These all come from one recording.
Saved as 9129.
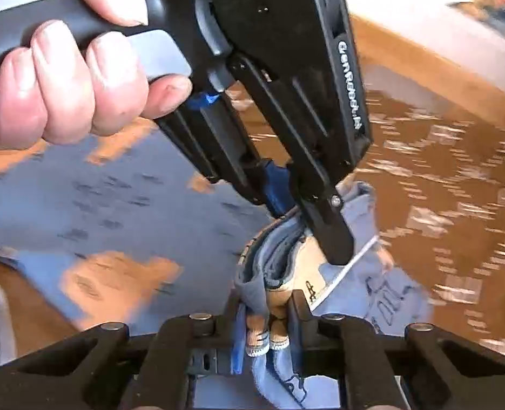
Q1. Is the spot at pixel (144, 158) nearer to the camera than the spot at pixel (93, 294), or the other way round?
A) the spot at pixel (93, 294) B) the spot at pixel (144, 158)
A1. A

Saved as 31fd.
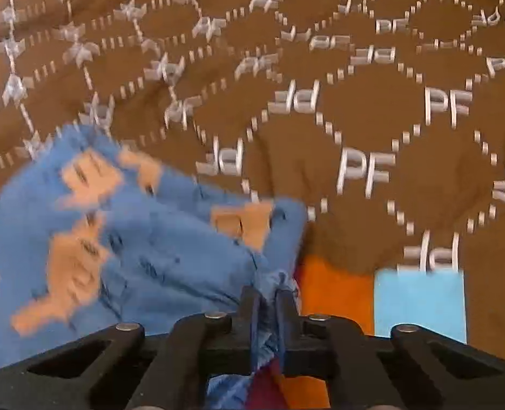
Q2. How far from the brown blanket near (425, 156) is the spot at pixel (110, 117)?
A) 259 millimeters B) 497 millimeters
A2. A

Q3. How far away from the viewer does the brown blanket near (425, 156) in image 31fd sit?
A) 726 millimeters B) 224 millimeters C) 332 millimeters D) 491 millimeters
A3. B

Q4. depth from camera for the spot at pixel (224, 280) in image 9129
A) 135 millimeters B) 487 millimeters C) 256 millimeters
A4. C

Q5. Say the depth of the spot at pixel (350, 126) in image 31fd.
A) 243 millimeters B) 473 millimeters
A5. A

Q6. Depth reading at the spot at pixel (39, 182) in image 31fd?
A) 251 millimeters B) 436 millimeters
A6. A

